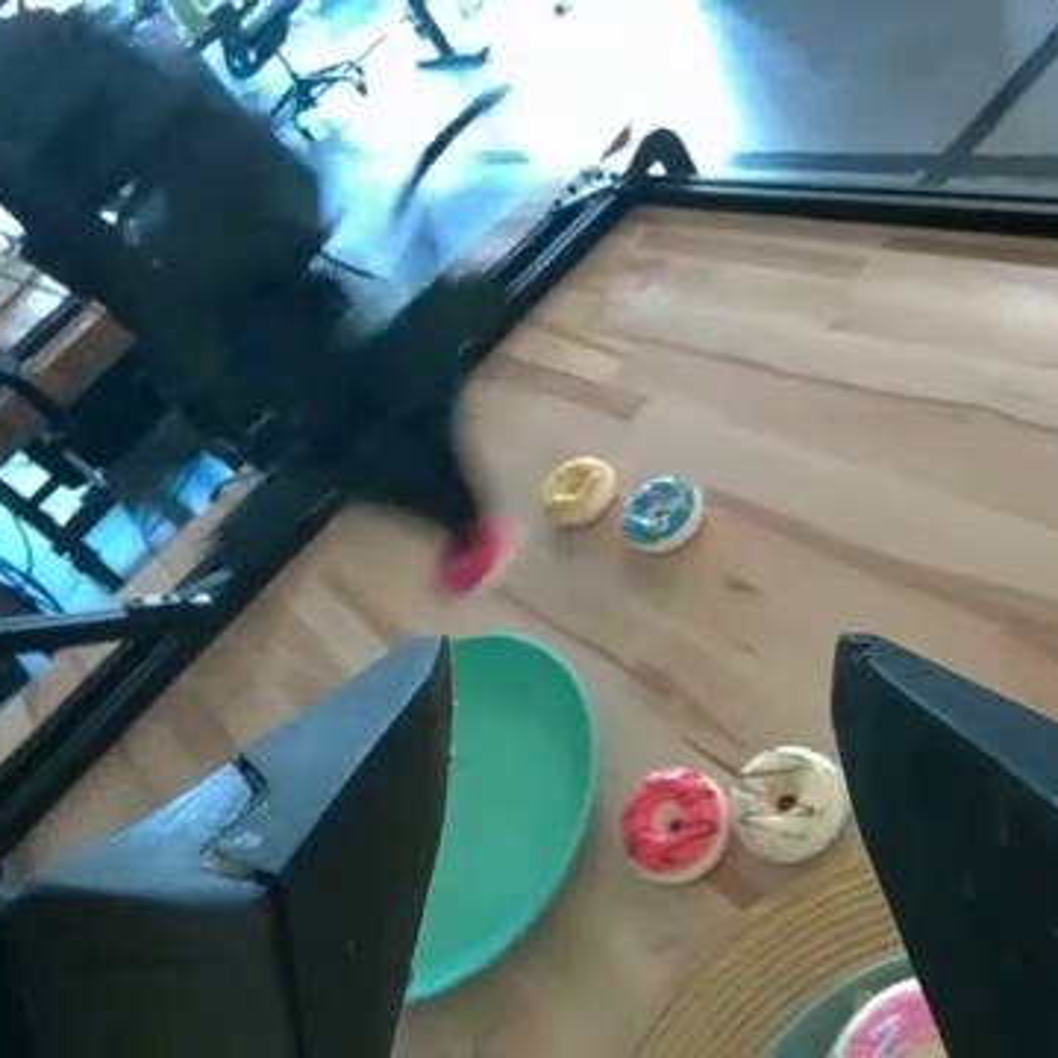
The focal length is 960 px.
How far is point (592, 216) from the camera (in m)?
0.818
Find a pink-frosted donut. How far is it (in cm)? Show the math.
Pixel: (677, 812)
Opposite edges: (675, 768), (675, 883)
Size in pixels = 883 - 768 = 115 px
Actual size: about 4.8 cm
Distance = focal length * actual size / size in pixels = 960 * 4.8 / 115 = 40.1 cm
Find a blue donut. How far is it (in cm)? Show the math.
Pixel: (665, 504)
Opposite edges: (624, 512), (697, 512)
Size in pixels = 697 - 624 = 73 px
Actual size: about 4.4 cm
Distance = focal length * actual size / size in pixels = 960 * 4.4 / 73 = 57.9 cm
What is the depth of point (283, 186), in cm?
34.9
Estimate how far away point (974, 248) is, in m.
0.576
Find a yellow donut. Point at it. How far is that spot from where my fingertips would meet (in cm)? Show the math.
Where the fingertips would meet: at (664, 688), depth: about 10.9 cm
Yellow donut: at (580, 486), depth: about 60.7 cm
Ahead = object depth - fingertip depth = 60.7 - 10.9 = 49.8 cm
Right of the fingertips: about -0.5 cm
Down from the fingertips: about -4.3 cm
Straight-line distance = sqrt(ahead^2 + right^2 + down^2) = sqrt(49.8^2 + (-0.5)^2 + (-4.3)^2) = 50.0 cm
